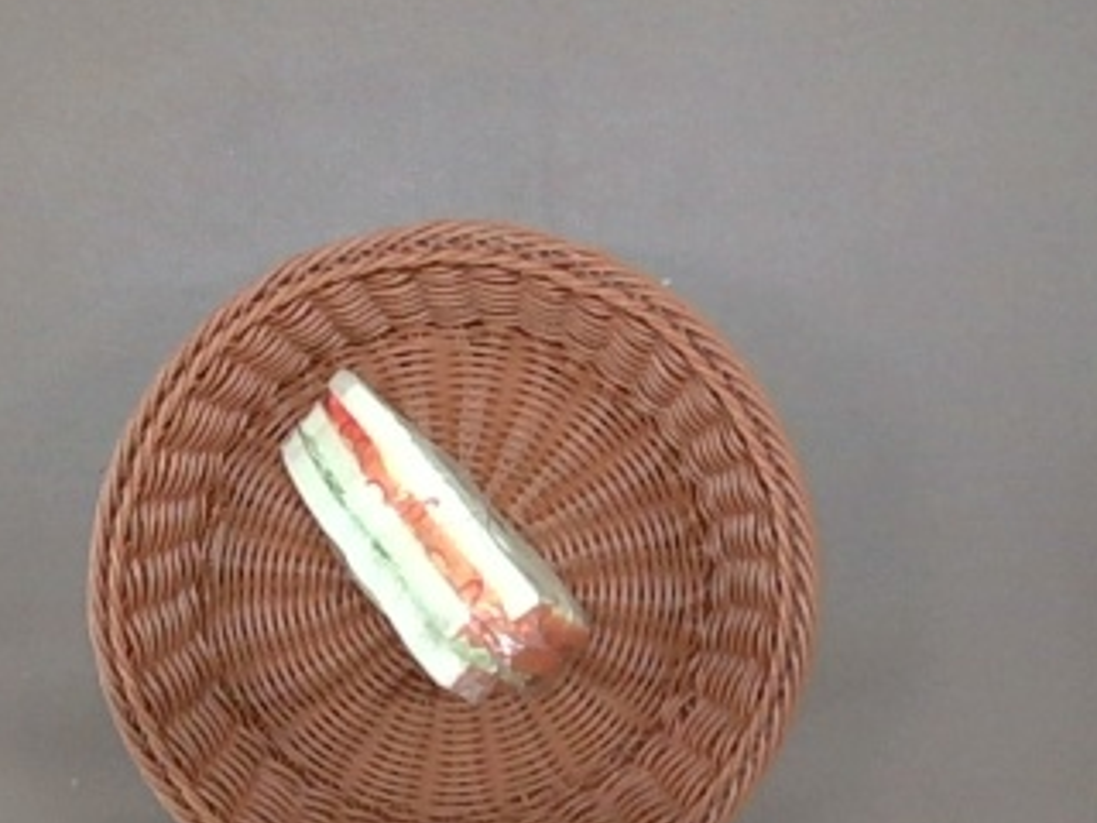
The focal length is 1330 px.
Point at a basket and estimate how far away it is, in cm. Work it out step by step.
Position in the image: (221, 721)
Opposite edges: (90, 582), (817, 582)
Apparent size = 817 - 90 = 727 px
Physical size ≈ 29.1 cm
Distance from the camera = focal length · physical size / apparent size = 1330 · 29.1 / 727 = 53.2 cm
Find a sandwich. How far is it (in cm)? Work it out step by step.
Position in the image: (430, 540)
Opposite edges: (367, 591), (475, 490)
Apparent size = √((475 - 367)² + (591 - 490)²) = 148 px
Physical size ≈ 5.3 cm
Distance from the camera = focal length · physical size / apparent size = 1330 · 5.3 / 148 = 47.6 cm
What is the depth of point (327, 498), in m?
0.519
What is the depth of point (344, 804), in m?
0.582
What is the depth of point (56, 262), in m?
0.571
